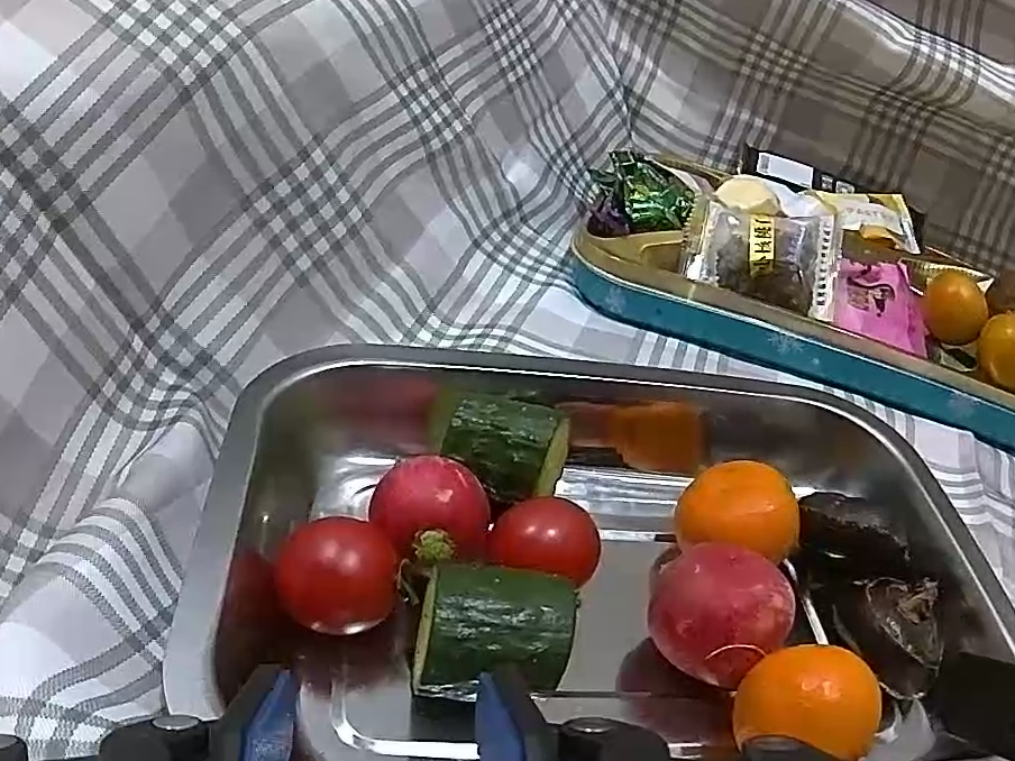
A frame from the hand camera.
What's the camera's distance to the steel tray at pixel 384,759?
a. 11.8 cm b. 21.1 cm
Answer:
b. 21.1 cm
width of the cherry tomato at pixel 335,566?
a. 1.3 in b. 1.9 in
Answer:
a. 1.3 in
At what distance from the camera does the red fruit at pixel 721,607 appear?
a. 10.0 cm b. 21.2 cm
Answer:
b. 21.2 cm
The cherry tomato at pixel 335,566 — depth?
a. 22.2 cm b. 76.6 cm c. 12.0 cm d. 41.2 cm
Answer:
a. 22.2 cm
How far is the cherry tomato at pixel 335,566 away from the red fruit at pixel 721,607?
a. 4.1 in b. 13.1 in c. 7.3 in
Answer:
a. 4.1 in
